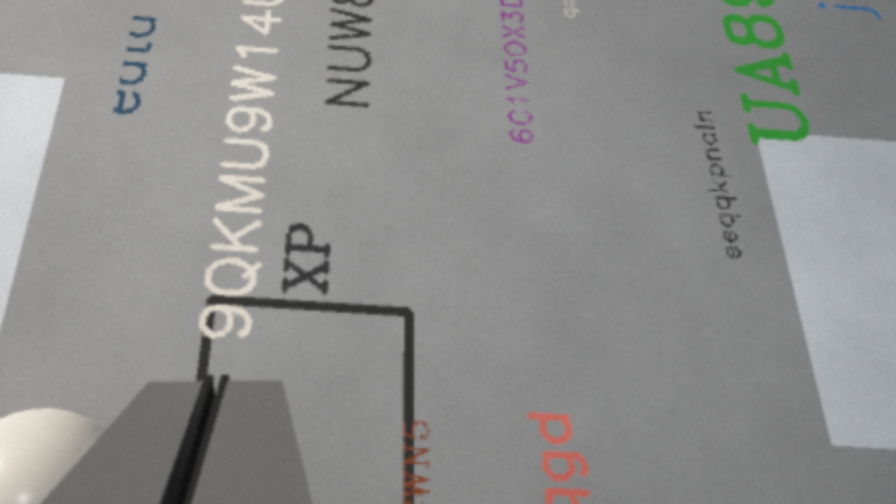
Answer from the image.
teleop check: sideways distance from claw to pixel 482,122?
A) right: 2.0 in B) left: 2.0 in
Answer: A) right: 2.0 in
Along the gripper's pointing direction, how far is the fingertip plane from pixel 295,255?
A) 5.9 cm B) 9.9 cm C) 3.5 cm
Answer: A) 5.9 cm
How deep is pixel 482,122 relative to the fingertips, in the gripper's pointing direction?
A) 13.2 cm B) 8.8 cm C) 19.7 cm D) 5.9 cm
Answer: B) 8.8 cm
